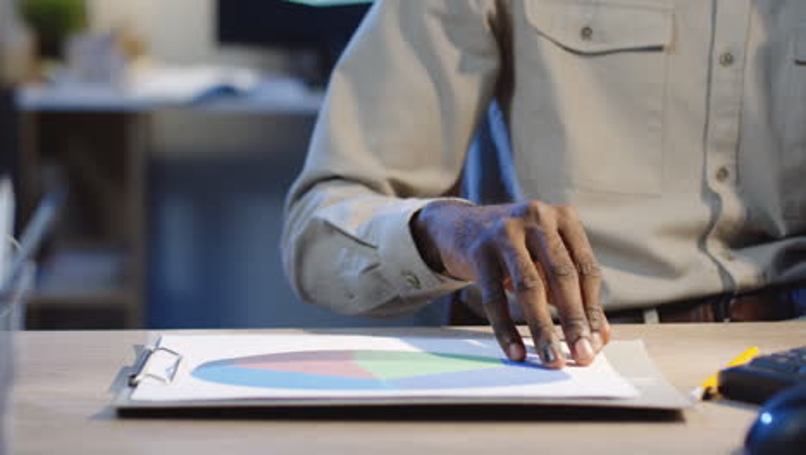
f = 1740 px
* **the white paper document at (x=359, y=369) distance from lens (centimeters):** 100.9
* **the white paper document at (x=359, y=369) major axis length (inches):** 11.2
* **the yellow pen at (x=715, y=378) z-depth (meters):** 1.000
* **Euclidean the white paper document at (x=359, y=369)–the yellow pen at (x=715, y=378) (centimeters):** 20.5
